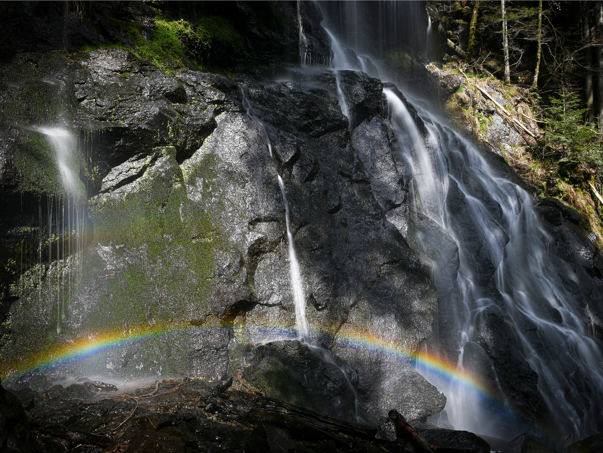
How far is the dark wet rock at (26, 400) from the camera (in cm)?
383.6
